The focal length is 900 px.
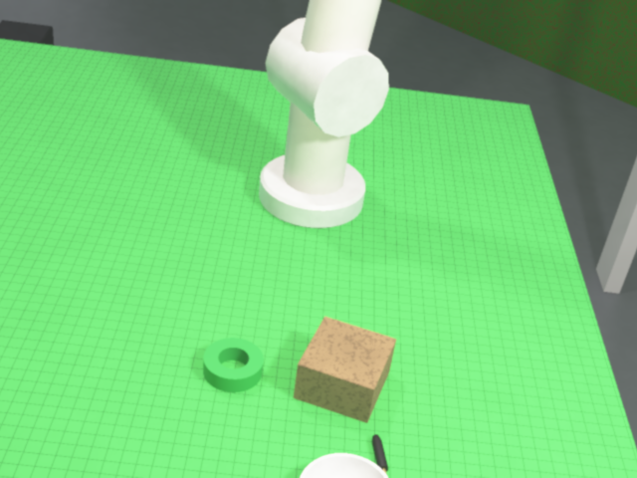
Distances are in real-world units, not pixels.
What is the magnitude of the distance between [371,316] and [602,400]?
10.58 inches

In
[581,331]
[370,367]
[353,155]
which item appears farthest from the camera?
[353,155]

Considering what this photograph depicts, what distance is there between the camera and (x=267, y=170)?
120.6 centimetres

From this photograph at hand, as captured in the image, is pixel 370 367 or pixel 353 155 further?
pixel 353 155

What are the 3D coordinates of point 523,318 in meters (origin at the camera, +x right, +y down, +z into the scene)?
(0.243, 0.094, 1.067)

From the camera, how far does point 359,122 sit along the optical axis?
1.11 metres

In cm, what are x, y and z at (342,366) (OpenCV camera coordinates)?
(2.4, 12.7, 89.4)

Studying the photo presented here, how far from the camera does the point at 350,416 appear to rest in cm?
90.5

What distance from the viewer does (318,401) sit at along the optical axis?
909 millimetres

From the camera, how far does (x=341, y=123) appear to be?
1095mm

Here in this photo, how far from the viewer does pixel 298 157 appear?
1.15 m

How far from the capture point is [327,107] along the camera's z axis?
3.504ft

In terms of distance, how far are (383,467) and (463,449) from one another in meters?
0.09

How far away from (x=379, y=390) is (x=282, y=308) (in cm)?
16.9

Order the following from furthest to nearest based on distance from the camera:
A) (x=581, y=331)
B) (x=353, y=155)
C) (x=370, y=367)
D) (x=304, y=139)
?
(x=353, y=155) → (x=304, y=139) → (x=581, y=331) → (x=370, y=367)

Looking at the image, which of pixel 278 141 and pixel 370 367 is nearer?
pixel 370 367

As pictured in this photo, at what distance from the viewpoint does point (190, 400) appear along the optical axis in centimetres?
90.2

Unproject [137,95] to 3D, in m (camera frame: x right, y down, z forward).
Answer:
(-0.282, -0.225, 1.413)

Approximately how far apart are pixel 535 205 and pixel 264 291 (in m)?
0.45

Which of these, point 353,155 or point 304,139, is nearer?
point 304,139

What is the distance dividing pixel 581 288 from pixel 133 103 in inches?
28.39

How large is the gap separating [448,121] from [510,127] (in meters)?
0.10

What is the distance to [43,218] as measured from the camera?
1.12 m
